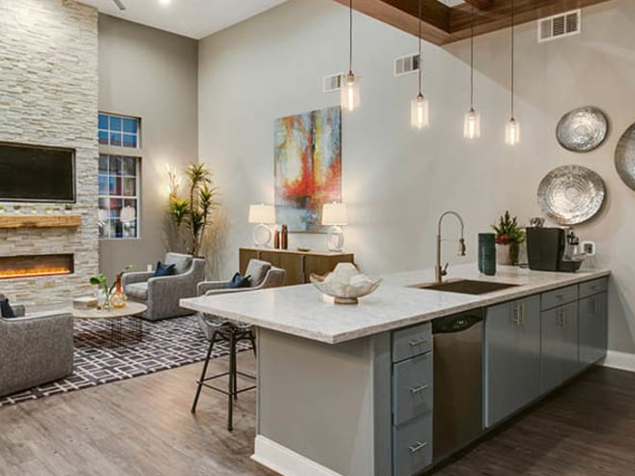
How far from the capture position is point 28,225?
669 centimetres

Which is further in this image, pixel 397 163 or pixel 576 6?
pixel 397 163

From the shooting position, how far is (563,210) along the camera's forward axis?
4.93 metres

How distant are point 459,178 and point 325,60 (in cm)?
266

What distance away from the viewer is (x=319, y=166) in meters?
6.97

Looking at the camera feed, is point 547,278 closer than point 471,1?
Yes

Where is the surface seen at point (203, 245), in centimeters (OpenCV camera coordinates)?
(-212, 14, 890)

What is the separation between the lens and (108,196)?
7.99 m

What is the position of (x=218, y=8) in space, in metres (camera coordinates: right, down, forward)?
(-1.57, -3.65, 7.59)

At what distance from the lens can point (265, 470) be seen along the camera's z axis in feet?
8.57

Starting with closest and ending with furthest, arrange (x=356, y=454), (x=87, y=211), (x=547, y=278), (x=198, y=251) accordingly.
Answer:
(x=356, y=454), (x=547, y=278), (x=87, y=211), (x=198, y=251)

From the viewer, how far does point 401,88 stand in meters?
6.09

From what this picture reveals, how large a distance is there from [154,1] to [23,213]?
12.4 feet

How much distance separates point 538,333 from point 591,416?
65 centimetres

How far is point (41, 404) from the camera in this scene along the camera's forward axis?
11.2 ft

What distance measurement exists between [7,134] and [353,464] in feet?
22.1

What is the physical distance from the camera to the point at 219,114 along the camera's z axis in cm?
858

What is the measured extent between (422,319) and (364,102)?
15.1ft

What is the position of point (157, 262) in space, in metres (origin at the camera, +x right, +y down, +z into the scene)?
(-2.88, 0.43, 8.52)

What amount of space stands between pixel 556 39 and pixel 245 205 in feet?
16.1

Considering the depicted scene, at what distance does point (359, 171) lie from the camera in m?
6.56

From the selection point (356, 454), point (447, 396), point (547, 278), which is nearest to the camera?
point (356, 454)

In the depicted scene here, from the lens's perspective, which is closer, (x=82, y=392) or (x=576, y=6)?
(x=82, y=392)
